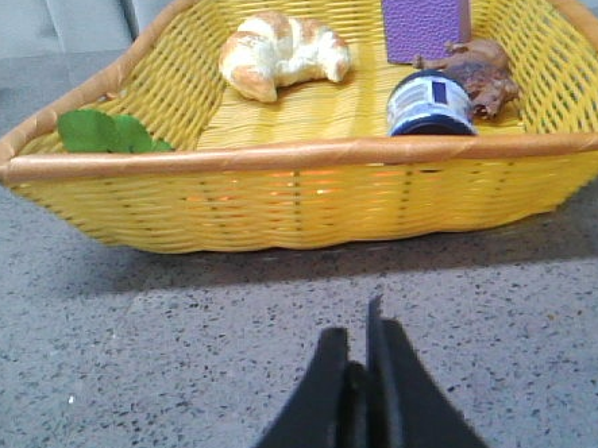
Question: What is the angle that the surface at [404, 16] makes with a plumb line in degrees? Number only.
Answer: 5

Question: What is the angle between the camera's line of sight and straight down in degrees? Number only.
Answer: 62

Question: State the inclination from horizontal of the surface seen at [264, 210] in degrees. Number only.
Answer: 63

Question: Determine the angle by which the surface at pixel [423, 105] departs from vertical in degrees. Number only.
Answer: 83

